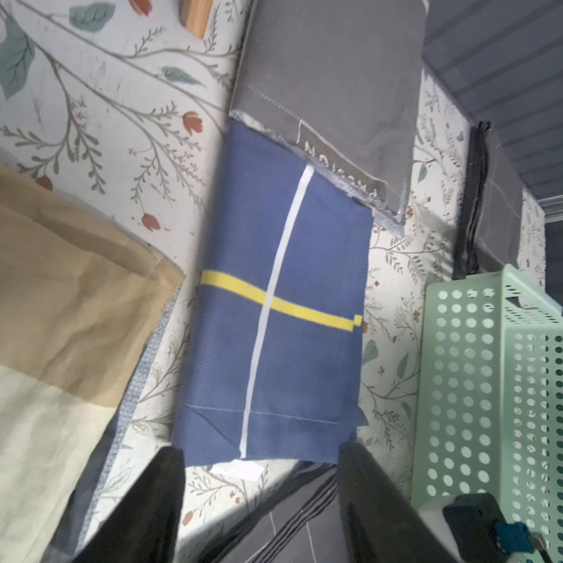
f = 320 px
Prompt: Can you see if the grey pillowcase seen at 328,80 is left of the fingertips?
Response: no

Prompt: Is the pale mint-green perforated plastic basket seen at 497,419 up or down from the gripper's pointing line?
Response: It's down.

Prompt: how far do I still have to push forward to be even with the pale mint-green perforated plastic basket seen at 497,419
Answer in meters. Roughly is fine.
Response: 0.14m or so.

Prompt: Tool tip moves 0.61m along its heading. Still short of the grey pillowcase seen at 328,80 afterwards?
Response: no

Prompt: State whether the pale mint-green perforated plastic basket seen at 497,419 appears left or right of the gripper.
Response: Hmm, right.

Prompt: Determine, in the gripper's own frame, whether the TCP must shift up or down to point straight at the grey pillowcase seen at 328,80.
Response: Move the gripper up.

